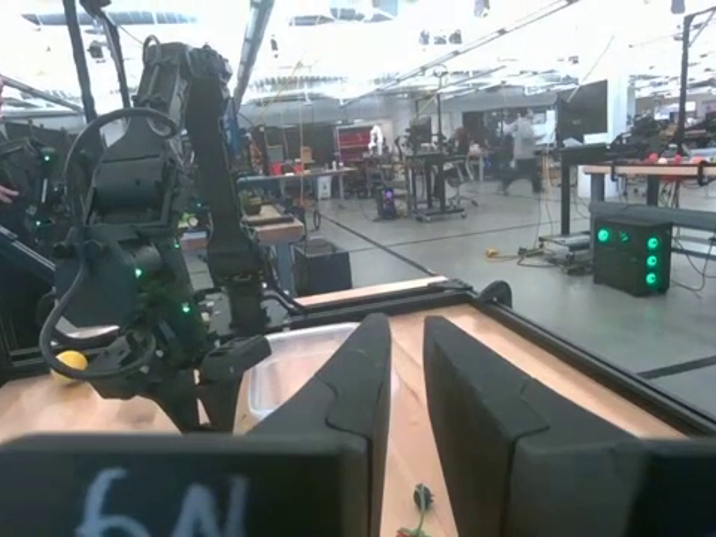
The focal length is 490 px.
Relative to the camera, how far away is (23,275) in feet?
2.336

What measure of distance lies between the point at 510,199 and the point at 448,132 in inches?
38.59

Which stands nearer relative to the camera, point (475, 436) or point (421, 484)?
point (475, 436)

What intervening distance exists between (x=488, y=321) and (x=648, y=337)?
2.374 meters

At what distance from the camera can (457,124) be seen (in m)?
5.184

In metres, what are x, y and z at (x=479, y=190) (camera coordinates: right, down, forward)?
(1.312, -0.847, 5.234)

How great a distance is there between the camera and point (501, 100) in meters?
5.155

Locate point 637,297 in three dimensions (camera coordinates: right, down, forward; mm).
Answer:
(1906, 198, 3285)

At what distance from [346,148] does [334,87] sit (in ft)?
2.049

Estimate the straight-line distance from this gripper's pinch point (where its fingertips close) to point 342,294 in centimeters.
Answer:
77.1

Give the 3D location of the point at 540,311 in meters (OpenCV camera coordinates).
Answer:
(1.205, 0.280, 3.196)

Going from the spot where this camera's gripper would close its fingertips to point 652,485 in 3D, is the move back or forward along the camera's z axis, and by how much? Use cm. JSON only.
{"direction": "back", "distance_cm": 7.2}

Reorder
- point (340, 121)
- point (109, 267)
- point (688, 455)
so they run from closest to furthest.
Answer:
point (688, 455)
point (109, 267)
point (340, 121)

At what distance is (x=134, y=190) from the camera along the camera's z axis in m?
0.420

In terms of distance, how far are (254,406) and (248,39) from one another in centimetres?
465.4

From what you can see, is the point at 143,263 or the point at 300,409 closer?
the point at 300,409

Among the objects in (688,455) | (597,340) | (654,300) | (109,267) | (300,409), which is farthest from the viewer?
(654,300)

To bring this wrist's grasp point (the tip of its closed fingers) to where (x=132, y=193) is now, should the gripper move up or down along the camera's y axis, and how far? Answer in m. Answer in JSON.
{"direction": "up", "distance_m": 0.083}

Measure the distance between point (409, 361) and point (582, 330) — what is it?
8.351ft

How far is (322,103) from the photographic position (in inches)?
195.38

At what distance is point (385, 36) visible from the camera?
4.956m

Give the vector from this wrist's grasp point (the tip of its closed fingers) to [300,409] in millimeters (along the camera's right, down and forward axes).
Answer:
(-18, 1, -44)

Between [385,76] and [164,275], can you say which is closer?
[164,275]

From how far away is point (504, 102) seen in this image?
5.157 metres

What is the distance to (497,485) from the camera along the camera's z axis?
0.067 m

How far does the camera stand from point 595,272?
3587 millimetres

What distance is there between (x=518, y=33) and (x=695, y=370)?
13.185ft
